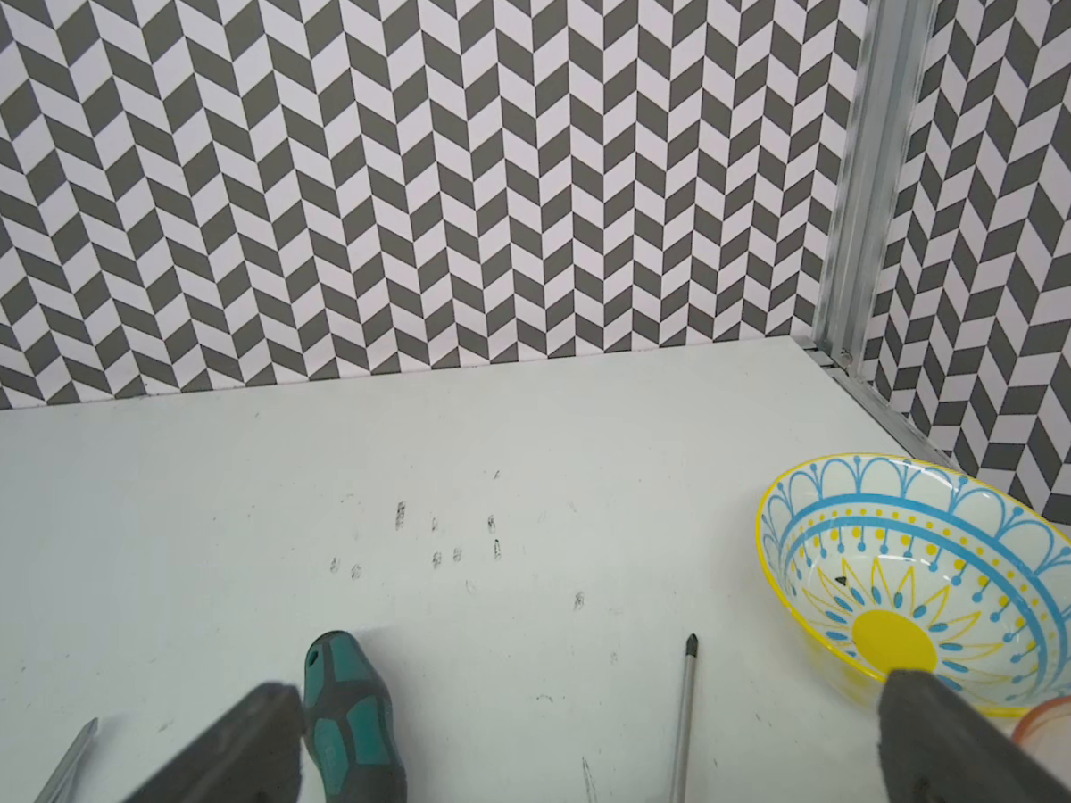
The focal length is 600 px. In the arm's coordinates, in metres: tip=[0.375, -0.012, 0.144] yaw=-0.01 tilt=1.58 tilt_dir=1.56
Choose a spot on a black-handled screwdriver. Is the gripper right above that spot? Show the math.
Black-handled screwdriver: at (683, 720)
Spot straight below the gripper: below the picture
Gap right in the picture ≈ 0.043 m
Gap up in the picture ≈ 0.086 m
Picture right, in the arm's axes = (cos(yaw), sin(yaw)) = (cos(-0.01), sin(-0.01)) = (1.000, -0.010)
Picture up, in the arm's axes = (-sin(yaw), cos(yaw)) = (0.010, 1.000)
Move = gap right × picture right + gap up × picture up = 0.043 × (1.000, -0.010) + 0.086 × (0.010, 1.000) = (0.044, 0.086) m
Target = tip + move = (0.375, -0.012) + (0.044, 0.086) = (0.419, 0.074) m
Length of the move = √(0.044² + 0.086²) = 0.097 m
Lined up (within 0.02 m)? 0.097 ≥ 0.02, so no
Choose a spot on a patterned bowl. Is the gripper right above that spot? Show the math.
Patterned bowl: at (940, 591)
Spot straight below the gripper: below the picture
Gap right in the picture ≈ 0.163 m
Gap up in the picture ≈ 0.131 m
Picture right, in the arm's axes = (cos(yaw), sin(yaw)) = (cos(-0.01), sin(-0.01)) = (1.000, -0.010)
Picture up, in the arm's axes = (-sin(yaw), cos(yaw)) = (0.010, 1.000)
Move = gap right × picture right + gap up × picture up = 0.163 × (1.000, -0.010) + 0.131 × (0.010, 1.000) = (0.164, 0.129) m
Target = tip + move = (0.375, -0.012) + (0.164, 0.129) = (0.539, 0.117) m
Length of the move = √(0.164² + 0.129²) = 0.209 m
Lined up (within 0.02 m)? 0.209 ≥ 0.02, so no
